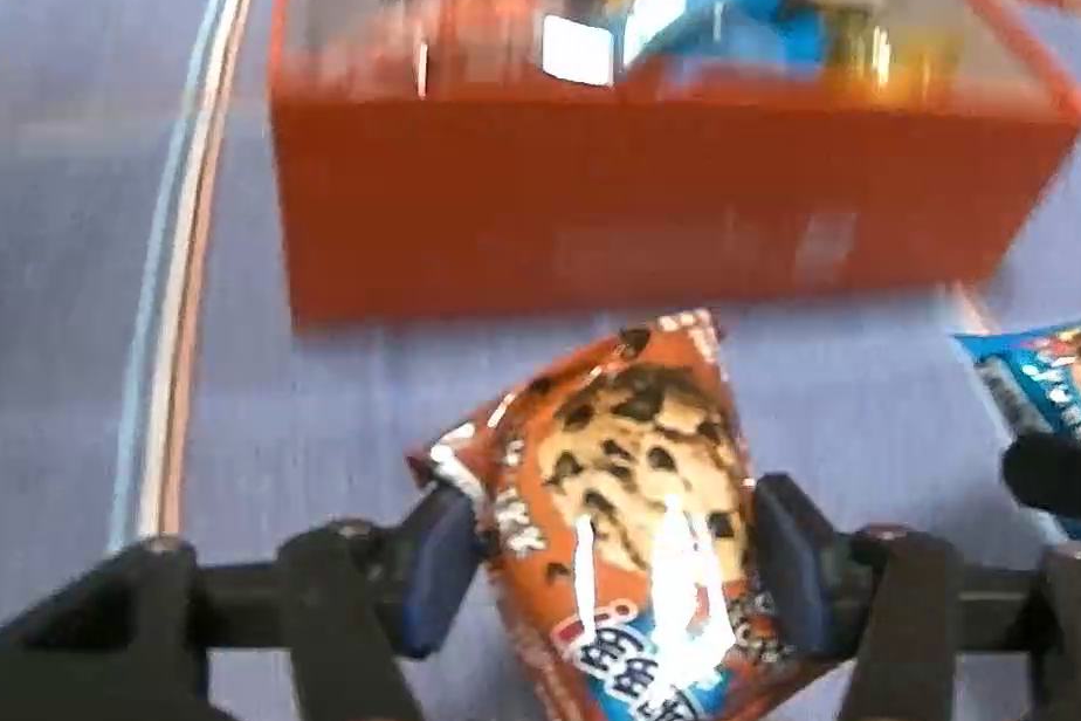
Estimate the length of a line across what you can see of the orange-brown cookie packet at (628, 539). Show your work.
True size ≈ 4.4 cm
Edges: (492, 575), (751, 507)
Size in the image = √((751 - 492)² + (575 - 507)²) = 268 px
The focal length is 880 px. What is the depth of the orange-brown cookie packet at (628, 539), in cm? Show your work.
Depth = focal length × true size / size in the image = 880 × 4.4 / 268 = 14.4 cm
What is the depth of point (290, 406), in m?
0.264
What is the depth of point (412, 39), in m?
0.243
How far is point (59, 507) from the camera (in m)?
0.219
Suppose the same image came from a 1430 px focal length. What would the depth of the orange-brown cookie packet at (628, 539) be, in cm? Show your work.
Depth = focal length × true size / size in the image = 1430 × 4.4 / 268 = 23.5 cm
